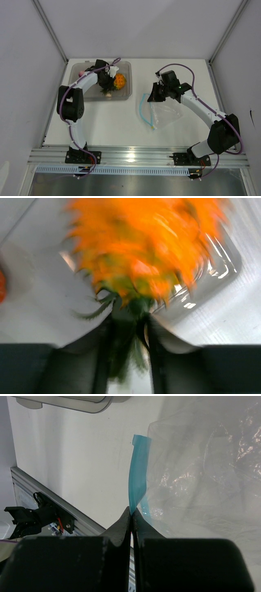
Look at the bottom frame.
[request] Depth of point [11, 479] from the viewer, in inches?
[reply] 27.0in
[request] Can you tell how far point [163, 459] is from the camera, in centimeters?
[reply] 28.0cm
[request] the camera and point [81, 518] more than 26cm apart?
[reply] yep
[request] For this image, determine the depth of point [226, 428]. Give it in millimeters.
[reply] 218mm
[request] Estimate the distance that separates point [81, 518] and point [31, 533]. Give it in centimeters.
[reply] 15.2cm
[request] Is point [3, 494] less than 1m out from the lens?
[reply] yep
